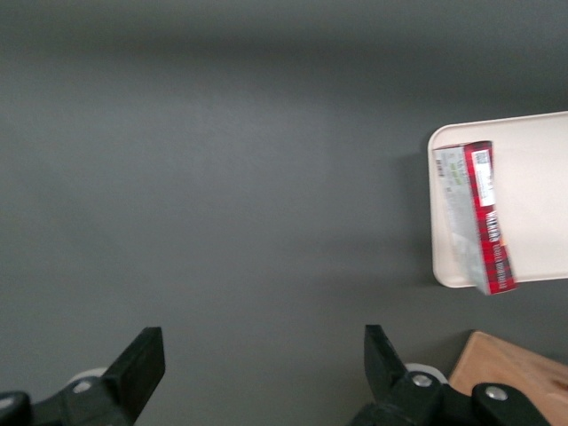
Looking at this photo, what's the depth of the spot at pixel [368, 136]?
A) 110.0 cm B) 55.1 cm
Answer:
B
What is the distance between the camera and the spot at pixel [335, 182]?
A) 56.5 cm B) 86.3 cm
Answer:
A
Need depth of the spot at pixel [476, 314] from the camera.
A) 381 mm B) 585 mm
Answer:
B
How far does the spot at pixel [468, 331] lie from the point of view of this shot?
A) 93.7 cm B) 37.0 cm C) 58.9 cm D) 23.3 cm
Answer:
C
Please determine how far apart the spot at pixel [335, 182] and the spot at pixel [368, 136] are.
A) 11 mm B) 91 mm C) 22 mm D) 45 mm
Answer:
B
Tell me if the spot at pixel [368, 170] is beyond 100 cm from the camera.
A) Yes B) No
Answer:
B
